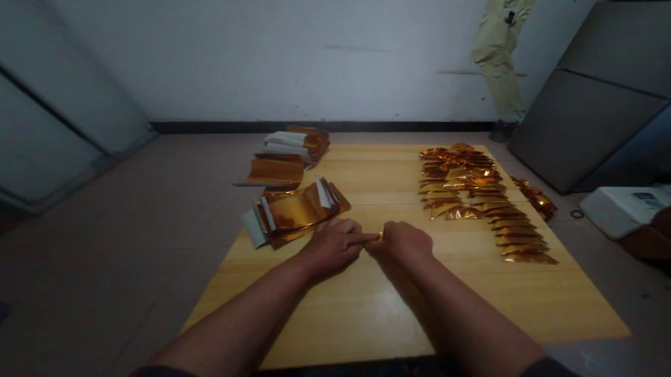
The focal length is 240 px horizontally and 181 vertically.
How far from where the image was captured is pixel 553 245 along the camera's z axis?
1.226 feet

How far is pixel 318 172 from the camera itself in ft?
2.04

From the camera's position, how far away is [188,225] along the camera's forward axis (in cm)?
147.1

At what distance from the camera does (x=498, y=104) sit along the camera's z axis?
1417 mm

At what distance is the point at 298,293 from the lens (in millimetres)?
384

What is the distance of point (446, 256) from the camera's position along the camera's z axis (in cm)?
40.4

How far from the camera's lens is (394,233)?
1.249 ft

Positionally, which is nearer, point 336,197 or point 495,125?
point 336,197

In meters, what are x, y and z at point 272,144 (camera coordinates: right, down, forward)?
(-0.147, -0.143, 0.615)

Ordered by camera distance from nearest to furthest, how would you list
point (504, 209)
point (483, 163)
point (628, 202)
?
point (504, 209), point (483, 163), point (628, 202)

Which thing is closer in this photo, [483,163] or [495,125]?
[483,163]

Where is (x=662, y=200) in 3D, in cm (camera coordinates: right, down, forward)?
(142.2, 9.7, 72.4)

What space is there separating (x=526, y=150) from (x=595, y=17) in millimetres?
868

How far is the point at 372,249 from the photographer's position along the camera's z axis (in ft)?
1.35

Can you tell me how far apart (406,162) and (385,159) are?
0.198ft

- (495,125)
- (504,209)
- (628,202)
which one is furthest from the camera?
(495,125)

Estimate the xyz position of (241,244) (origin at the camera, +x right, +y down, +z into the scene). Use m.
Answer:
(-0.156, 0.126, 0.502)

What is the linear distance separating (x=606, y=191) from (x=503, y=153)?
615 millimetres

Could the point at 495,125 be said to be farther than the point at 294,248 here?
Yes

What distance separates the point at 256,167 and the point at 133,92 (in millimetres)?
1810

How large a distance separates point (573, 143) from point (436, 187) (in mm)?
1028

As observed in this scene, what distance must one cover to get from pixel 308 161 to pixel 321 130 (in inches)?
4.88

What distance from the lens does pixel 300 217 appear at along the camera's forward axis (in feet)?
1.61
